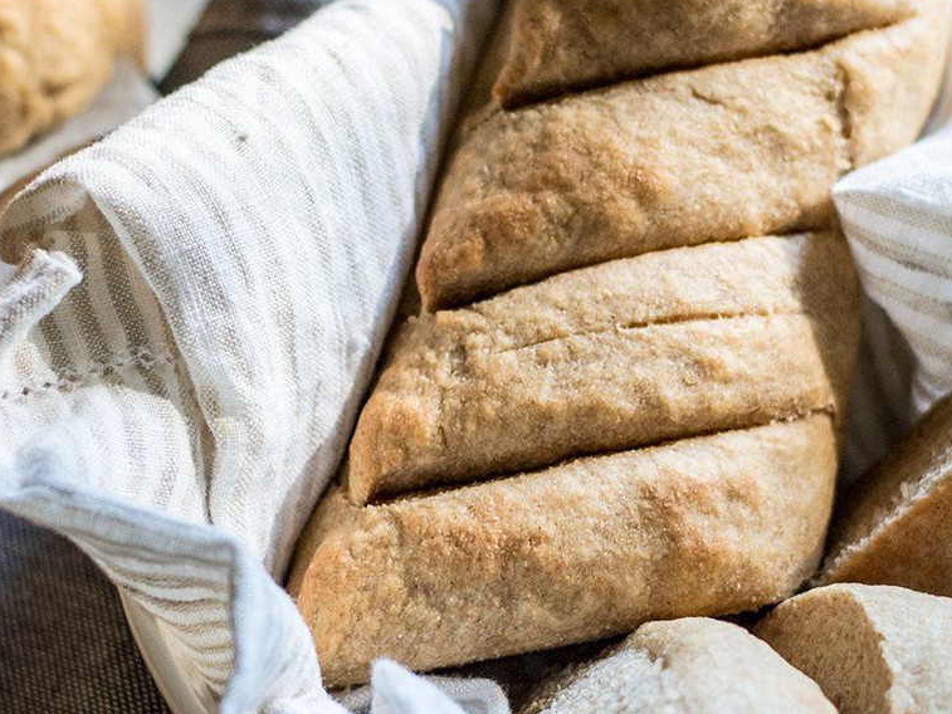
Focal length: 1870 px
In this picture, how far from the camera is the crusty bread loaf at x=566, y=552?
308mm
